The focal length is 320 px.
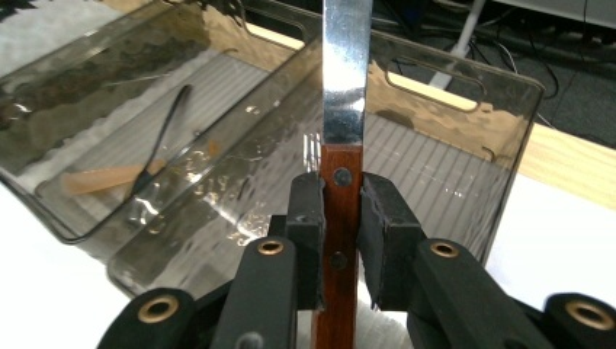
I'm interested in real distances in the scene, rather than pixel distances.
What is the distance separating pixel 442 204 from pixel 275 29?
0.244 m

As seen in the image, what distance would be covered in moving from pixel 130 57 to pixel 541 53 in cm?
171.2

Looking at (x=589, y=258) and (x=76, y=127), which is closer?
(x=589, y=258)

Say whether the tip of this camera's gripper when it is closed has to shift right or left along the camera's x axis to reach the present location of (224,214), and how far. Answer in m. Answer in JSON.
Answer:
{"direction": "left", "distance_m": 0.070}

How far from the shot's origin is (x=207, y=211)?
219 millimetres

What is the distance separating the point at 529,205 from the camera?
24.6 centimetres

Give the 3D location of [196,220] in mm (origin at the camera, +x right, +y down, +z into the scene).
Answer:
(-75, 31, 212)

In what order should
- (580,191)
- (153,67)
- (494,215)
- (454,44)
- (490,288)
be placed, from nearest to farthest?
(490,288), (494,215), (580,191), (153,67), (454,44)

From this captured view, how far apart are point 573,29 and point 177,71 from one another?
180.6 cm

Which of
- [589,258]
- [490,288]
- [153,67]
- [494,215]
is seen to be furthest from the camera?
[153,67]

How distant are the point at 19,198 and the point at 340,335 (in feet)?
0.668

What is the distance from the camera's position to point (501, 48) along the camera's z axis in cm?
144.5

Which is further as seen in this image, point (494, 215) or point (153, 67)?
point (153, 67)

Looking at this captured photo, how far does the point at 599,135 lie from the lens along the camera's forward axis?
113.6cm

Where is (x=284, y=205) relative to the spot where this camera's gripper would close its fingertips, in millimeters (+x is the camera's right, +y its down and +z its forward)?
(-28, 19, 141)

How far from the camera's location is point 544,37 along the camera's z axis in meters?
1.484

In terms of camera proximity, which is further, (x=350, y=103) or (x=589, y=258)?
(x=589, y=258)

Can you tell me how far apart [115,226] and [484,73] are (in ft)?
0.889

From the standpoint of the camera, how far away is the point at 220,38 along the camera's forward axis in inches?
14.86

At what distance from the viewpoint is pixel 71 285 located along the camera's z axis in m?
0.224

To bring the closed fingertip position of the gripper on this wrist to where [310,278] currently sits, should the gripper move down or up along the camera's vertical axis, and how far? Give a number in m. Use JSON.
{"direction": "down", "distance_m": 0.017}

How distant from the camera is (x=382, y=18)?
5.172 ft

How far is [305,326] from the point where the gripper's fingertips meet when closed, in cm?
13.0

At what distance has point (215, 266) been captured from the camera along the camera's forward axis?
9.02 inches

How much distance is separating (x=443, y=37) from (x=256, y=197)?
1.615m

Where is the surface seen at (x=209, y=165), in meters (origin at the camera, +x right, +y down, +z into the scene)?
(-0.067, -0.006, 0.217)

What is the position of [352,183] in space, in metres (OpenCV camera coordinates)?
(0.012, 0.003, 0.085)
